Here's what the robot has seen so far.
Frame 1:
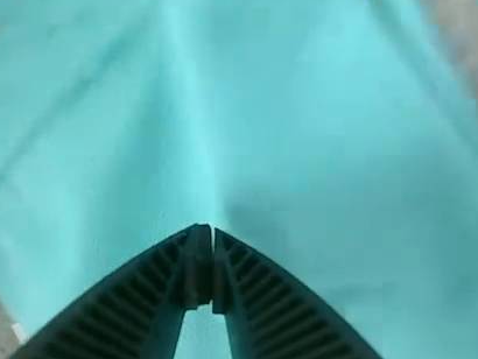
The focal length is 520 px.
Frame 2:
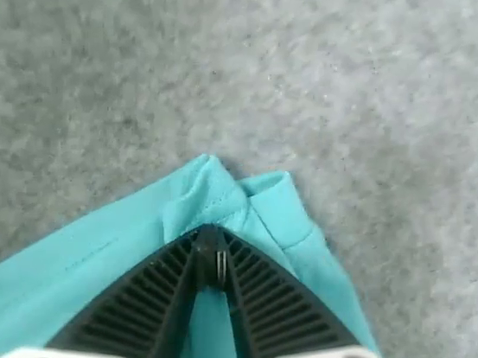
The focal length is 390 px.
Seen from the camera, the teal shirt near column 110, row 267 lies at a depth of 11.9 cm.
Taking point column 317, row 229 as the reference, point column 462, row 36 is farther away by 2.6 cm.
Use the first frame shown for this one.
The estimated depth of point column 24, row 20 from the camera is 14.7 cm.
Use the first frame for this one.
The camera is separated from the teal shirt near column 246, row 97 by 15.4 cm.
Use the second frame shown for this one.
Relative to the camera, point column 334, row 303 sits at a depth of 12.9 cm.
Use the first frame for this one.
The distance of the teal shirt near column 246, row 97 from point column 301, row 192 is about 3.4 cm.
